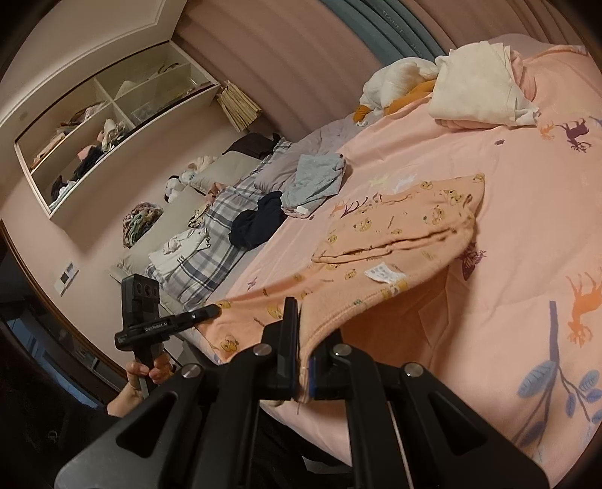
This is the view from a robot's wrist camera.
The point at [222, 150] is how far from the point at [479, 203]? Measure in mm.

1851 mm

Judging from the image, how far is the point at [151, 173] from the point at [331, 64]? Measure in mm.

1465 mm

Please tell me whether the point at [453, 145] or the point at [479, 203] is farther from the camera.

The point at [453, 145]

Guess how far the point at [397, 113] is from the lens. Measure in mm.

600 mm

